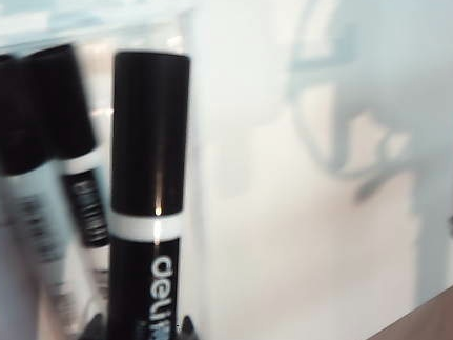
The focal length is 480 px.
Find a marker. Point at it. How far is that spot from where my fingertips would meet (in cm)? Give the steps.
Where the fingertips would meet: at (138, 338), depth ≈ 9.5 cm
Marker: at (149, 79), depth ≈ 8.2 cm
Forward = object depth - fingertip depth = 8.2 - 9.5 = -1.3 cm
Right of the fingertips ≈ 0.3 cm
Down from the fingertips ≈ -4.9 cm
Distance = √(forward² + right² + down²) = √((-1.3)² + 0.3² + (-4.9)²) = 5.1 cm
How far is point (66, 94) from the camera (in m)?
0.136
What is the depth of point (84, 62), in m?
0.155
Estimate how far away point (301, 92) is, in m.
0.223
